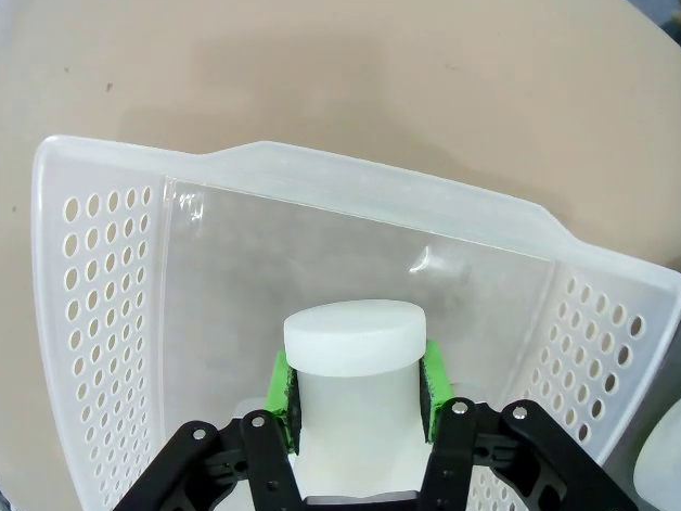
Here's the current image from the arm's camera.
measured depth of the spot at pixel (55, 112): 155 millimetres.
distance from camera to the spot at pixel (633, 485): 204 millimetres.
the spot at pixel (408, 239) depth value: 167 millimetres.
